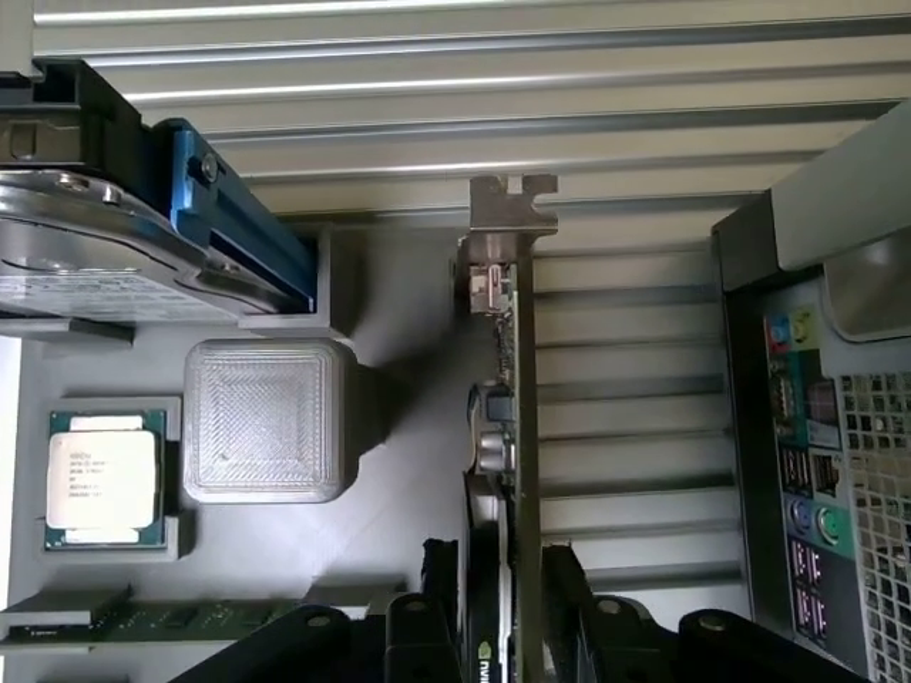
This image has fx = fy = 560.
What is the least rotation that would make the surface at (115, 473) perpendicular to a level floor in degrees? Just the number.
89
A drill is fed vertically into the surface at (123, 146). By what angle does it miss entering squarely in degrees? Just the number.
84
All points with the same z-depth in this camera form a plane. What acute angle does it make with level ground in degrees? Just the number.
7
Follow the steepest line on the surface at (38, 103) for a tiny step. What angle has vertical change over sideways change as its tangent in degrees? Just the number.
1
